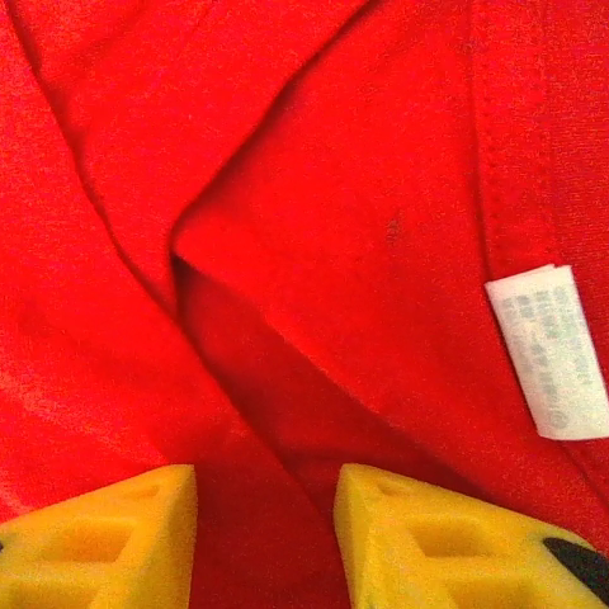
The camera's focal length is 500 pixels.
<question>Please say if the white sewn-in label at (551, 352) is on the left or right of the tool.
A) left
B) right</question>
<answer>B</answer>
